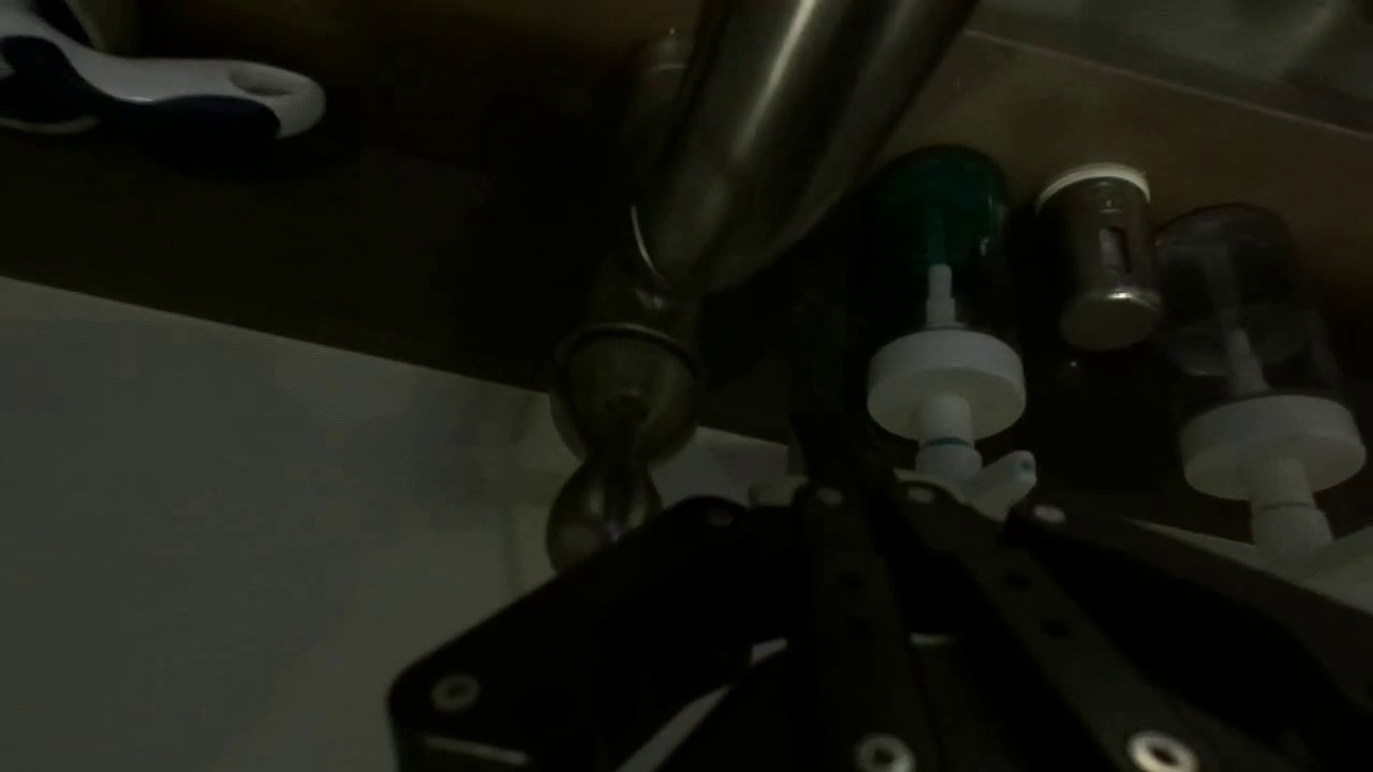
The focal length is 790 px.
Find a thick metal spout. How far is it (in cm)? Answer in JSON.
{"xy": [808, 71], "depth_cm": 10.8}
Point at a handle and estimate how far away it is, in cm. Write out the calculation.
Location: (226, 100)
Endpoints: (146, 130), (162, 59)
Apparent span = √((162 - 146)² + (130 - 59)²) = 73 px
Physical span ≈ 2.8 cm
Depth = focal length × physical span / apparent span = 790 × 2.8 / 73 = 30.3 cm
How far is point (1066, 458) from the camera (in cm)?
37.9
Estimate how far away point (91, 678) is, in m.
0.291
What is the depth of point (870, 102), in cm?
11.0
